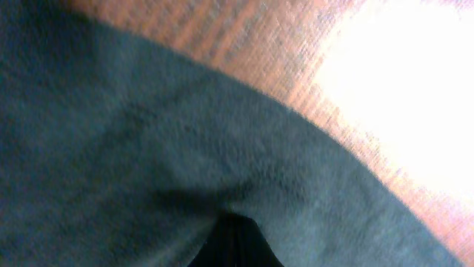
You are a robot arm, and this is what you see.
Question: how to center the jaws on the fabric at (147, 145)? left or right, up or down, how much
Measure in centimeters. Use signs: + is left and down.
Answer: (3.1, -3.2)

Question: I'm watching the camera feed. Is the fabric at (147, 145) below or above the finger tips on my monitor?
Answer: above

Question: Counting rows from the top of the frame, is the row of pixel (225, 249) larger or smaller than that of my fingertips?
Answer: larger

